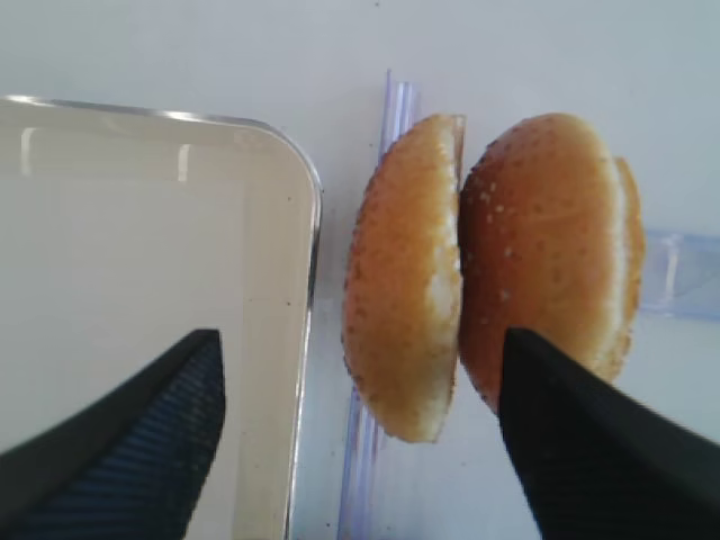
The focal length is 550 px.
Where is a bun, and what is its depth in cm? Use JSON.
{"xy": [403, 281], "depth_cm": 12.6}
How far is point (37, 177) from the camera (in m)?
0.226
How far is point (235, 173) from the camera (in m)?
0.223
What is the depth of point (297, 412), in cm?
23.5
